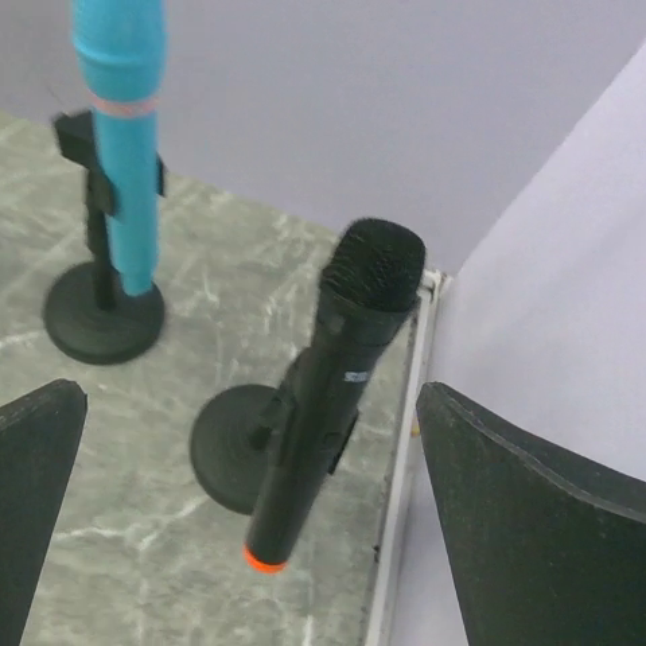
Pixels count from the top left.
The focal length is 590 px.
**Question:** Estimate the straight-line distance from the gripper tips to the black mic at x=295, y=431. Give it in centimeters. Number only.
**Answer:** 17.9

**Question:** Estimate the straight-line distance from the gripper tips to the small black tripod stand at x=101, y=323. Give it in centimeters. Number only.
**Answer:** 40.9

